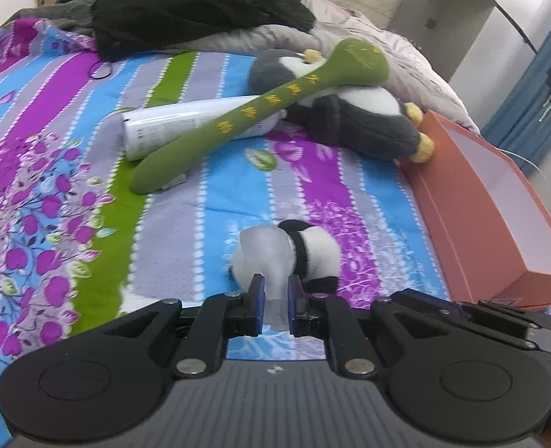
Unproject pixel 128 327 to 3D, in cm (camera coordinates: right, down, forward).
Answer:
(-4.5, 3.2, 7.6)

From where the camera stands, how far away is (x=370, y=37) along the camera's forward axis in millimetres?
910

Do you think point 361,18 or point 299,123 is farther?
point 361,18

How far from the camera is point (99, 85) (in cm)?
34.7

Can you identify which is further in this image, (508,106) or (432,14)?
(508,106)

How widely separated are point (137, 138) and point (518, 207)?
2.397ft

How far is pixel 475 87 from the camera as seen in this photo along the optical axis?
1.605 metres

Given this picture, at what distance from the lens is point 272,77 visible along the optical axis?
0.389 meters

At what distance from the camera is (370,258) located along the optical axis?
0.321 metres

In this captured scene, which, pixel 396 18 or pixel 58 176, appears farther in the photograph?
pixel 396 18

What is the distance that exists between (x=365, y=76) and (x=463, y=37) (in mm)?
1881

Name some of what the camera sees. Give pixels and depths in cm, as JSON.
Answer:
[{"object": "box", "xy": [483, 220], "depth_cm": 29.5}, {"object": "grey penguin plush", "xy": [357, 113], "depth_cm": 39.1}, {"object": "long green plush snake", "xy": [261, 105], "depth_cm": 32.8}, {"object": "panda", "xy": [315, 252], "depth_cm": 24.9}, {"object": "white tube", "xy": [186, 122], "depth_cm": 30.4}]

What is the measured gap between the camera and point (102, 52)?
1.313 ft

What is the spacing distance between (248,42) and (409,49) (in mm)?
1020

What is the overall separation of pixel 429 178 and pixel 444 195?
0.171 feet

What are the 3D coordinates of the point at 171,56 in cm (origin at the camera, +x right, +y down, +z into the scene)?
(-20.3, -32.3, 45.6)

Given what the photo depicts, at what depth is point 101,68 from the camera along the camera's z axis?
0.392 m

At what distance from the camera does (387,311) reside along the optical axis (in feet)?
0.297
